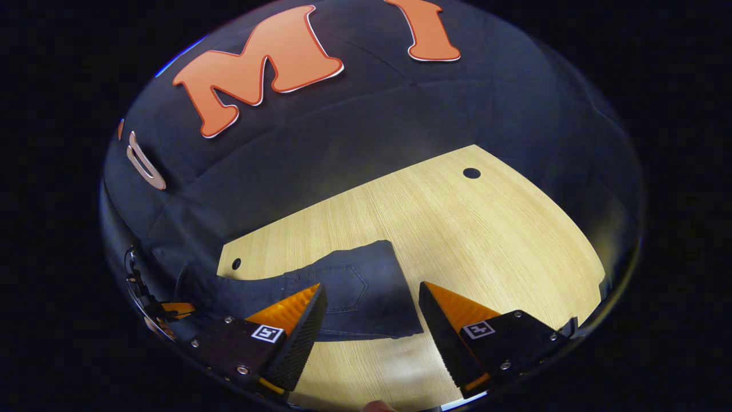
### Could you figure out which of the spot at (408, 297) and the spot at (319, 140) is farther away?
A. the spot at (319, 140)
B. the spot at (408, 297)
A.

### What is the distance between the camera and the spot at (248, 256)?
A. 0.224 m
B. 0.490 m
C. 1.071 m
B.

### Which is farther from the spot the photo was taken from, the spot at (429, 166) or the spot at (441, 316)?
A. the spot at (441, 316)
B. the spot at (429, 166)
B.

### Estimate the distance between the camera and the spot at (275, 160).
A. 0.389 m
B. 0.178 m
A.

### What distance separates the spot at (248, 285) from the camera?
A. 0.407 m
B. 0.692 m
A.

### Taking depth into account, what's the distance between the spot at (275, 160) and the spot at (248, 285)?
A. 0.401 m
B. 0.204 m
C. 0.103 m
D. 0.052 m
A.

